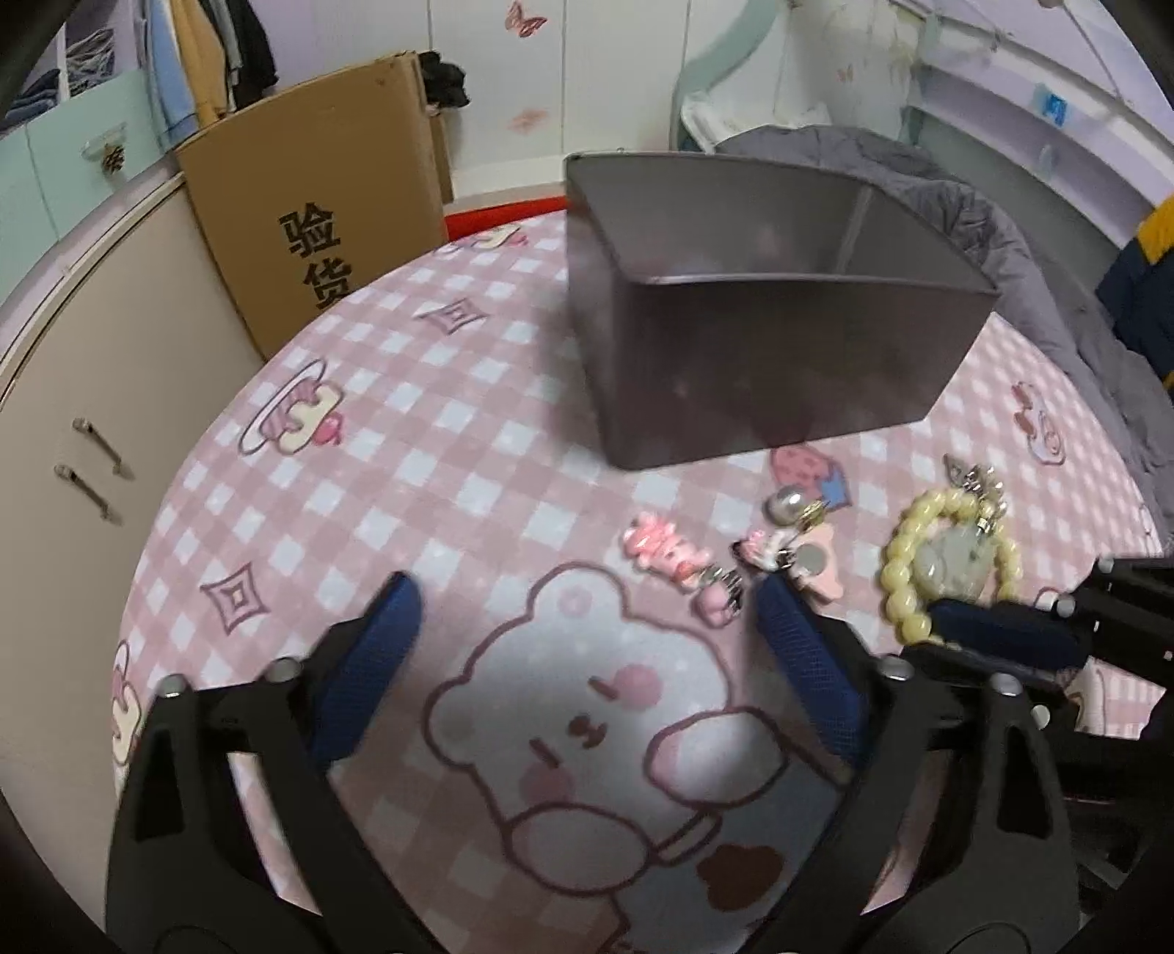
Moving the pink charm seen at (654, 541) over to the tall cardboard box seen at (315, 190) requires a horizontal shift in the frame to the left.
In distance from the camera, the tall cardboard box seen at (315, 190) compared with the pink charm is farther.
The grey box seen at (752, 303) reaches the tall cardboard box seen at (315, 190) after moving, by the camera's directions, 19.6in to the left, 16.1in up and 18.5in forward.
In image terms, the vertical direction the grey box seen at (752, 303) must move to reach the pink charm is down.
